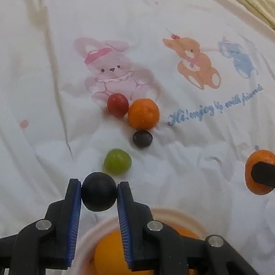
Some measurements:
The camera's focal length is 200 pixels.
Along the viewing direction, how far away is the dark plum at column 98, row 192? Use centimetres.
Looks like 11.8 cm.
The red fruit at column 117, row 104 and the green fruit at column 117, row 160: which is further from the camera?
The red fruit is the farther one.
i need the depth for the spot at column 56, row 230
Use centimetres.
7.3 cm from the camera.
Find out if the spot at column 64, row 112 is farther than 10 cm from the camera
Yes or no?
Yes.
